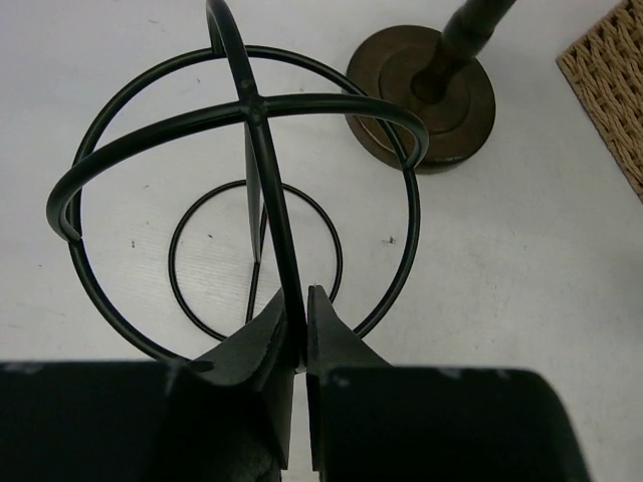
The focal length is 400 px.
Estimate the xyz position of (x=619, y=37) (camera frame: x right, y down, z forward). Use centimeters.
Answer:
(29.1, -20.2, 38.0)

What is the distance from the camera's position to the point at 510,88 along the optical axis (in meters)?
0.425

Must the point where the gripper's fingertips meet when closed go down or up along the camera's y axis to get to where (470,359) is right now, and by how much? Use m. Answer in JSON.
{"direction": "down", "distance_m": 0.084}

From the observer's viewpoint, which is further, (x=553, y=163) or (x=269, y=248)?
(x=553, y=163)

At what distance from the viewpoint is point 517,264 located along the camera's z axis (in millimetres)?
378

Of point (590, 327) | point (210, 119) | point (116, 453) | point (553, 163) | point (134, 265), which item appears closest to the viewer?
point (116, 453)

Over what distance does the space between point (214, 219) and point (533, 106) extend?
14.09 inches

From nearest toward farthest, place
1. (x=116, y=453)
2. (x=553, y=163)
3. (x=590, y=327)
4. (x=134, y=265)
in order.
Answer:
1. (x=116, y=453)
2. (x=134, y=265)
3. (x=590, y=327)
4. (x=553, y=163)

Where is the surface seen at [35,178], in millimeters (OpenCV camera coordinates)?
(-230, -55, 317)

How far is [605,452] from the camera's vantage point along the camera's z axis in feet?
1.143

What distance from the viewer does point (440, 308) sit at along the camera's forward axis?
353 mm

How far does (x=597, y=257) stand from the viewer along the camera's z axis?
0.395 meters

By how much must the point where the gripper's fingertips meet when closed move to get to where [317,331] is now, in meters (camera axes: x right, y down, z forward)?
(0.005, 0.004, -0.054)

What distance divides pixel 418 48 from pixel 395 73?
1.58 inches

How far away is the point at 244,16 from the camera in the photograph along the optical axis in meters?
0.386

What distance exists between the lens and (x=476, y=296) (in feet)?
1.189

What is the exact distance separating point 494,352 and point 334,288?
15.8 cm

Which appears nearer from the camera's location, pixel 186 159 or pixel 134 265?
pixel 134 265

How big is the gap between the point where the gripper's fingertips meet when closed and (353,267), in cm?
20.1

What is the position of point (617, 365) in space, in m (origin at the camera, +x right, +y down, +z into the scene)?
(0.284, 0.114, 0.371)

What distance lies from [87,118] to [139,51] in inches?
3.15

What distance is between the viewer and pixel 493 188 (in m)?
0.393

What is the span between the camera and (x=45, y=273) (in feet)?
0.991

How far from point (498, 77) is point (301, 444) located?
46.7cm

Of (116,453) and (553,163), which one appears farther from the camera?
(553,163)

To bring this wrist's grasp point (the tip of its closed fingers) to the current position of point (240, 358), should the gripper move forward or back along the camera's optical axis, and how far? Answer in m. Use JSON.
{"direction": "back", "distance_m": 0.071}

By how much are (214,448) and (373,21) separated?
0.455m
